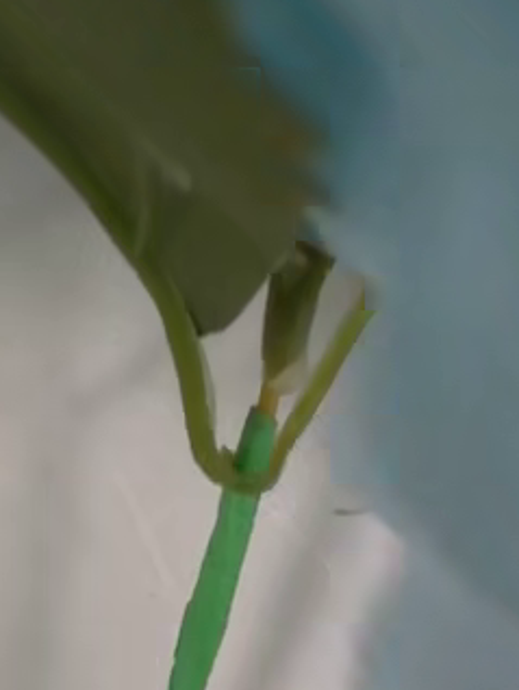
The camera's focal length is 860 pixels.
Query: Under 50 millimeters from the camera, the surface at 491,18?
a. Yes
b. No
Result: b
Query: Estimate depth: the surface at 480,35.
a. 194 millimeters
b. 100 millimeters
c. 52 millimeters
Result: b
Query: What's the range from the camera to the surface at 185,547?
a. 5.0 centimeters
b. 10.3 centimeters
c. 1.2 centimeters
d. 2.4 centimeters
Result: b
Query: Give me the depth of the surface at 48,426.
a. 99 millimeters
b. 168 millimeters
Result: a
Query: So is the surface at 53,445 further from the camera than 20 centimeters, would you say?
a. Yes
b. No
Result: b
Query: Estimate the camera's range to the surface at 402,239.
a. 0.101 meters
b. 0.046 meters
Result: a
